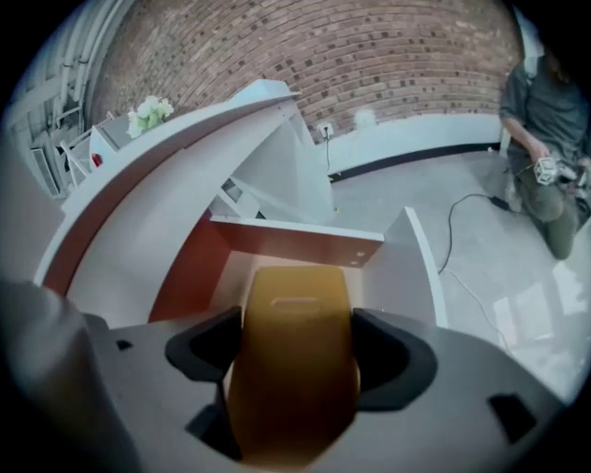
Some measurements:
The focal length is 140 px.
1. Distance from the open drawer near column 305, row 243 to point column 287, row 254 (inches)?
2.3 in
2. Distance from point column 355, row 118 to point column 356, row 298 (inches)?
45.5 in
3. Distance from point column 277, row 240 to point column 246, row 221 (inches)?
2.2 in
